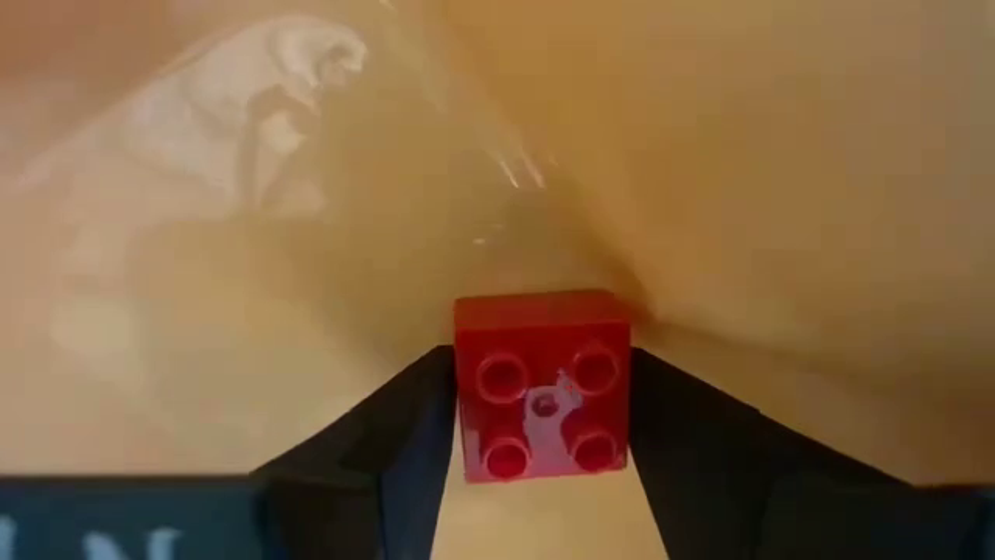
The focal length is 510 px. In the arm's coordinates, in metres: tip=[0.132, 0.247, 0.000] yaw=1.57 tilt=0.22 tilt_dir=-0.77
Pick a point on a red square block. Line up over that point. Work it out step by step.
Red square block: pixel (543, 386)
Where the gripper would land: (542, 365)
Error right in the image ≈ 0.000 m
Error up in the image ≈ 0.008 m (measured parallel to the ground, though from here the point appears below the landing spot)
Image right, in the arm's axes = (cos(yaw), sin(yaw)) = (cos(1.57), sin(1.57)) = (0.001, 1.000)
Image up, in the arm's axes = (-sin(yaw), cos(yaw)) = (-1.000, 0.001)
Move = error right * image right + error up * image up = 0.000 * (0.001, 1.000) + 0.008 * (-1.000, 0.001) = (-0.008, 0.000) m
Target = tip + move = (0.132, 0.247) + (-0.008, 0.000) = (0.124, 0.247) m
Distance to move = sqrt((-0.008)^2 + 0.000^2) = 0.008 m
Lined up before the move (within 0.02 m)? 0.008 < 0.02, so yes
